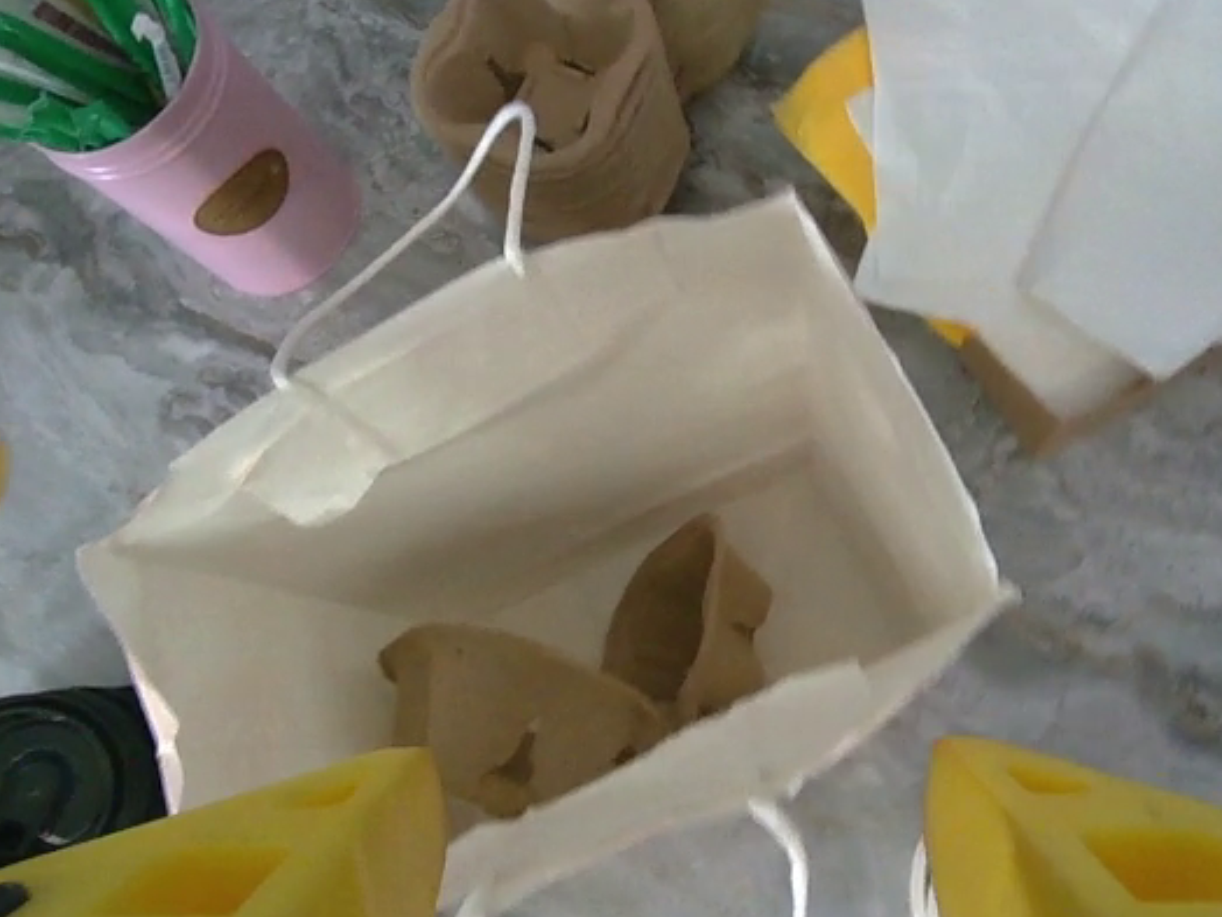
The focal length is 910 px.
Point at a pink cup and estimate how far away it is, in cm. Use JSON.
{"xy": [232, 187], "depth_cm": 46.6}
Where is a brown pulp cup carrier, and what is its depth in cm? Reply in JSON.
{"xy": [598, 682], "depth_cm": 33.4}
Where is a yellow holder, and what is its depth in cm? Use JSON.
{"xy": [824, 103], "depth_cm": 45.5}
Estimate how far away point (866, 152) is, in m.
0.45
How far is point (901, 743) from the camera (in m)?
0.44
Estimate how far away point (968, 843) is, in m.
0.08
